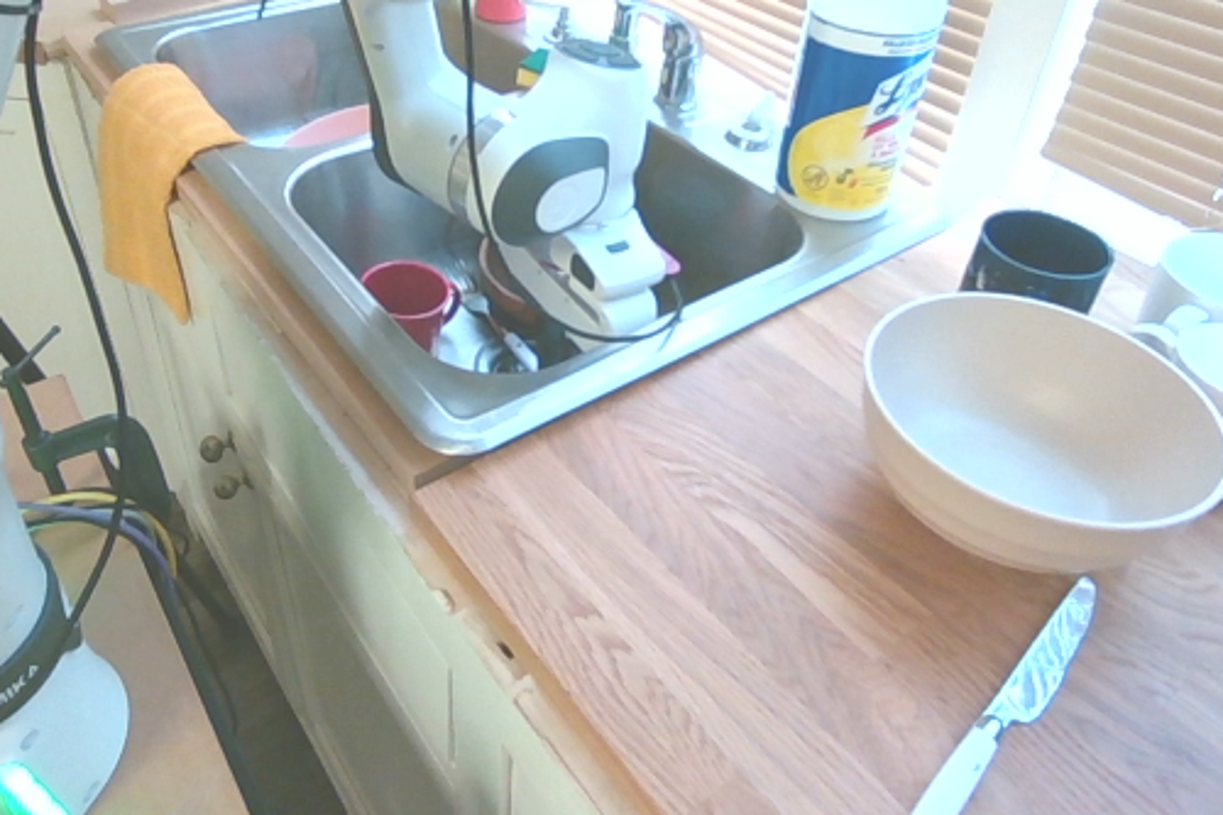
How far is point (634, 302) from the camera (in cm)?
76.5
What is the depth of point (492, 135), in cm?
67.2
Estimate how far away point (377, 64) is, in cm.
67.4
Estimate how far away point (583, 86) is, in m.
0.69
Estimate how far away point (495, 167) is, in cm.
66.3
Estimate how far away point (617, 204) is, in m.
0.76
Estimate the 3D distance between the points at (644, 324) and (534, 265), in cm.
13.2
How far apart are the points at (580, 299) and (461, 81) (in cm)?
20.8
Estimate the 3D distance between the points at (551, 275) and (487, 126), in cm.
20.0
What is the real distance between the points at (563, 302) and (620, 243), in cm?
8.8
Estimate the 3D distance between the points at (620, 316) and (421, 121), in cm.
21.7
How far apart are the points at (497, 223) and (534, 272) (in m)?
0.20
